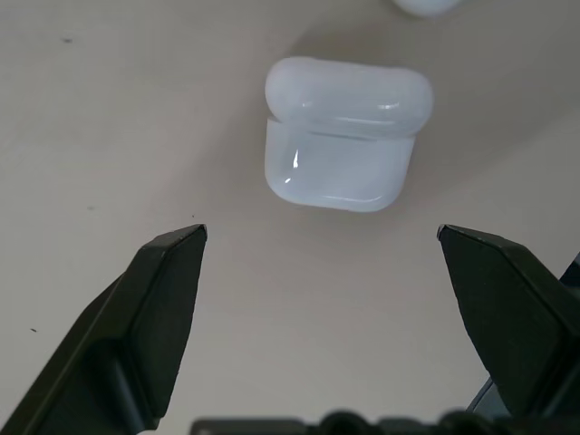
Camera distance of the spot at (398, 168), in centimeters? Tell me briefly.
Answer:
The depth of the spot at (398, 168) is 11 centimeters.
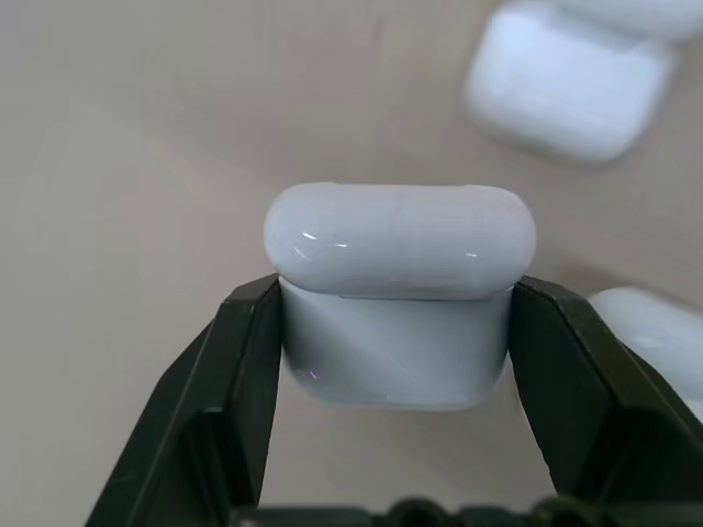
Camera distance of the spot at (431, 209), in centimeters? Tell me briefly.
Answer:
The depth of the spot at (431, 209) is 8 centimeters.
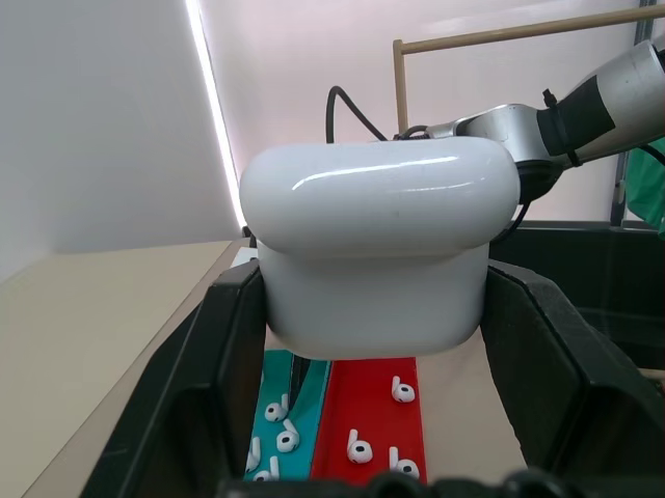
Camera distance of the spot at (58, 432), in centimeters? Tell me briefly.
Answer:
The depth of the spot at (58, 432) is 36 centimeters.
